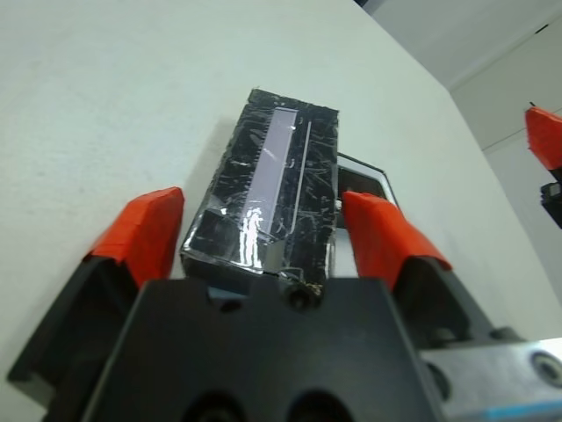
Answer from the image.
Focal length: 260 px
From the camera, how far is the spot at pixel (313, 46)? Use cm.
~32.5 cm
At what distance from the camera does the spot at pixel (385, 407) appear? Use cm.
~3.9 cm
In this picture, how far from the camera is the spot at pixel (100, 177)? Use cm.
~11.4 cm
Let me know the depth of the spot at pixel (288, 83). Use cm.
~24.7 cm
